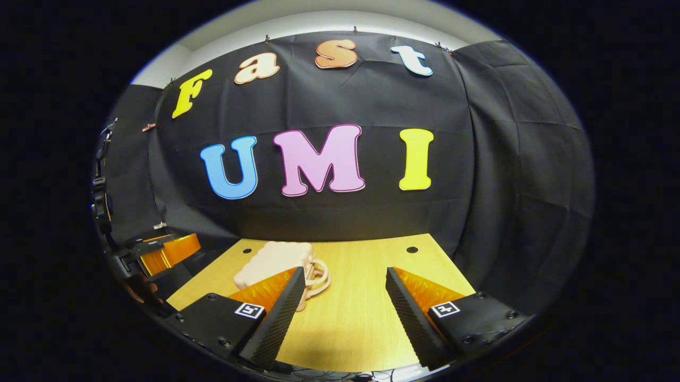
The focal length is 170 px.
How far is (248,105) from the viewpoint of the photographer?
579mm

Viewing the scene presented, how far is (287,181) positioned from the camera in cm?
68.9

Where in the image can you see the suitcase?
(270, 263)

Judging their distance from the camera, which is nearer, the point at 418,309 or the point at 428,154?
the point at 418,309

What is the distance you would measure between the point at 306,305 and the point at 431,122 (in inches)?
39.12

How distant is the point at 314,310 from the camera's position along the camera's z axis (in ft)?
1.402

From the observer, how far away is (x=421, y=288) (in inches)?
3.69

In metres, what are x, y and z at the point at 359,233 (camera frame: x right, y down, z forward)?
(0.092, 0.217, 0.828)

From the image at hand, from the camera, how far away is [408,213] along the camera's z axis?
2.561 feet

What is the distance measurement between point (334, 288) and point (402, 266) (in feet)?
0.955

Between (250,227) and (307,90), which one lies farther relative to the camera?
(250,227)

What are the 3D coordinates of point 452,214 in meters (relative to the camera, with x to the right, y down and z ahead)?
(0.616, 0.119, 0.788)

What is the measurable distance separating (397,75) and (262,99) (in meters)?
0.639

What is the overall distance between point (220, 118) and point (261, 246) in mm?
777

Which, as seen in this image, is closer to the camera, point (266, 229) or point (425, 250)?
point (425, 250)

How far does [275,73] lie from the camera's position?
1.778ft

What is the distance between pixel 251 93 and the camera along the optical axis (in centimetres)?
56.3

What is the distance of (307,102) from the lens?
1.968 feet
